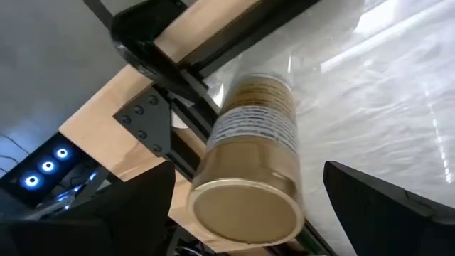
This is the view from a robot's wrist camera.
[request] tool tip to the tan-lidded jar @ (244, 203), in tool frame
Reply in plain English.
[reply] Approximately 0.3 centimeters to the left, 1.4 centimeters down and 0.6 centimeters back.
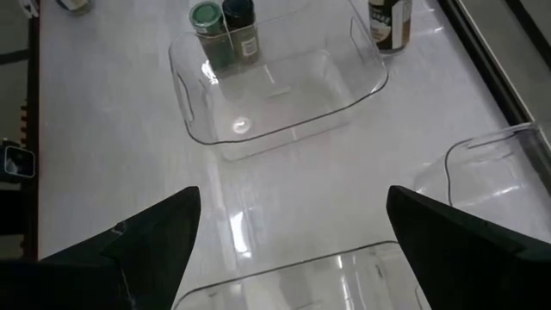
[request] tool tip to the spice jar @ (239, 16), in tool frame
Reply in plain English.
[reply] Approximately 5.7 centimeters to the left, 9.8 centimeters up and 32.7 centimeters forward.
